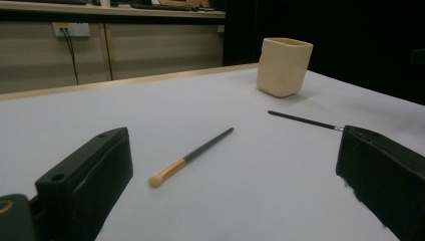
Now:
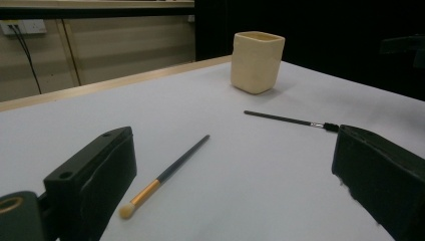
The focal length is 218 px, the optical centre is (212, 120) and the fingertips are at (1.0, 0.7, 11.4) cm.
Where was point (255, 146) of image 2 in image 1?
[276, 142]
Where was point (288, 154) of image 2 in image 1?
[309, 152]
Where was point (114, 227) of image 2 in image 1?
[144, 193]
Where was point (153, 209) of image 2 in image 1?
[179, 183]
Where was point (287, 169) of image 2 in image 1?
[306, 165]
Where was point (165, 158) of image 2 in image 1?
[191, 143]
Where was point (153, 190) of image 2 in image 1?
[179, 168]
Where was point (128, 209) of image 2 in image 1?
[157, 179]
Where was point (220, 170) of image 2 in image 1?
[241, 159]
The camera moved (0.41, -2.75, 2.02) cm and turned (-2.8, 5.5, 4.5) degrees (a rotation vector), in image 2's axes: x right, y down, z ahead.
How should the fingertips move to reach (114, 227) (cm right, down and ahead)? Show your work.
In image 1: (144, 193)
Lens distortion: small
Without the rotation = (144, 193) rotated by (2.8, -5.5, -4.5) degrees = (127, 190)
Disparity in y = 190 - 227 = -37 px
Pixels from centre = 190 - 120 = 70 px
Depth = (focal length · move down - pixels from centre · move ahead) / disparity = (218 · (-2.75) - 70 · 2.02) / (-37) = (-599.5 - 141.4) / (-37) = -740.9 / (-37) = 20.0 cm
Right of the camera = (x - centre x) · depth / focal length = (114 - 212) · 20.0 / 218 = -9.0 cm
Down from the camera = (y - centre y) · depth / focal length = (227 - 120) · 20.0 / 218 = 9.8 cm
From the fingertips = (right, down, depth) - fingertips = (-9.0, 9.8, 20.0) - (1.0, 0.7, 11.4) = (-10.0, 9.1, 8.6) cm
Between the fingers? no
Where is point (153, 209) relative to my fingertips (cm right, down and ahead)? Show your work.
In image 1: (179, 183)
Lens distortion: small
Without the rotation = (179, 183) rotated by (2.8, -5.5, -4.5) degrees = (163, 176)
Disparity in y = 176 - 209 = -33 px
Pixels from centre = 176 - 120 = 56 px
Depth = (focal length · move down - pixels from centre · move ahead) / disparity = (218 · (-2.75) - 56 · 2.02) / (-33) = (-599.5 - 113.12) / (-33) = -712.62 / (-33) = 21.6 cm
Right of the camera = (x - centre x) · depth / focal length = (153 - 212) · 21.6 / 218 = -5.8 cm
Down from the camera = (y - centre y) · depth / focal length = (209 - 120) · 21.6 / 218 = 8.8 cm
From the fingertips = (right, down, depth) - fingertips = (-5.8, 8.8, 21.6) - (1.0, 0.7, 11.4) = (-6.8, 8.1, 10.2) cm
Between the fingers? no
